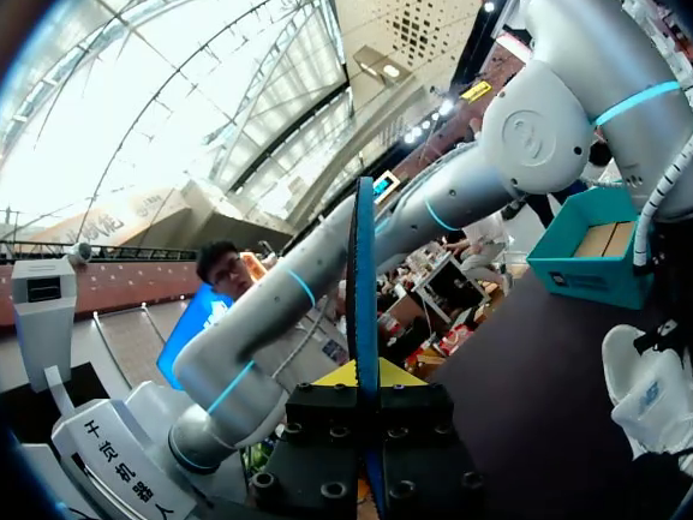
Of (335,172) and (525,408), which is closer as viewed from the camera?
(525,408)

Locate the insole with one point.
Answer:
(365, 273)

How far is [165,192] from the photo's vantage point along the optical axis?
387.3cm

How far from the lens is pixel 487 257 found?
2.09 meters

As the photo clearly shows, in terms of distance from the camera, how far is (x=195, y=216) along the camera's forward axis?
4691 millimetres

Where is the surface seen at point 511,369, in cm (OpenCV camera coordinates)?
(41.4, 28.0, 50.0)

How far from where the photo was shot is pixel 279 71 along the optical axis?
425.9 centimetres

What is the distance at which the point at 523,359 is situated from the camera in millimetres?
484

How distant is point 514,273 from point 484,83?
16.951 feet

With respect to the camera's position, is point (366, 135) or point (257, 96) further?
point (366, 135)

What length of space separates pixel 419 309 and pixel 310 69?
581.9 centimetres

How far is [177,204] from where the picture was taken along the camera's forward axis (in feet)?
13.73

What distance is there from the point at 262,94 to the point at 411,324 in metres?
5.41

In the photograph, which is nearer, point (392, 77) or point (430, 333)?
point (430, 333)

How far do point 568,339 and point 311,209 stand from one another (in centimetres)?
748.6

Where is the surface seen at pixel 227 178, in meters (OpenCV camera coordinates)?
(-2.949, -1.996, 5.506)

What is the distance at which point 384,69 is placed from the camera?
526.6 centimetres

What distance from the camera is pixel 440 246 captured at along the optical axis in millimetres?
2779
